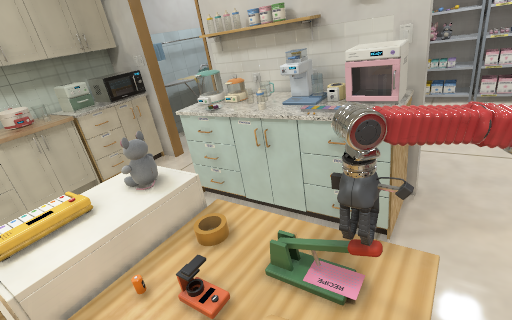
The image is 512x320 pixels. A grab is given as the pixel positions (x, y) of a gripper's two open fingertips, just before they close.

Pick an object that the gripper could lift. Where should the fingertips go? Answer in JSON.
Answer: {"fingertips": [[131, 291], [148, 281]]}

